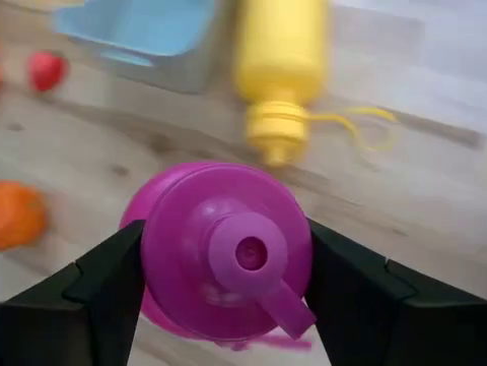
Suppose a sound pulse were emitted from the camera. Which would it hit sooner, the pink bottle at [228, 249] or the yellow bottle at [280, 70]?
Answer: the pink bottle
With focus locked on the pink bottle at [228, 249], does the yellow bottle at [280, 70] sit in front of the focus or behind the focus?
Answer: behind the focus
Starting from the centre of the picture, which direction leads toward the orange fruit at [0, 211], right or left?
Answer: left
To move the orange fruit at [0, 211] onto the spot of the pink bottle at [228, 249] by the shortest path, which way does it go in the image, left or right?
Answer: right
